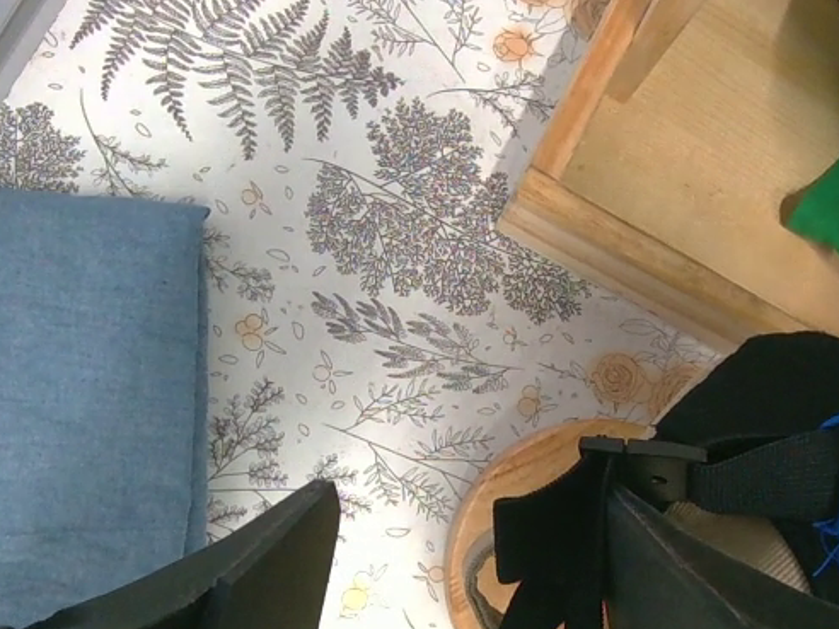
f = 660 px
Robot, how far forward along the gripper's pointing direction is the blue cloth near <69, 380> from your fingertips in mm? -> 111 mm
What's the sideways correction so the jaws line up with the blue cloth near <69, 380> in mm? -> Left by 173 mm
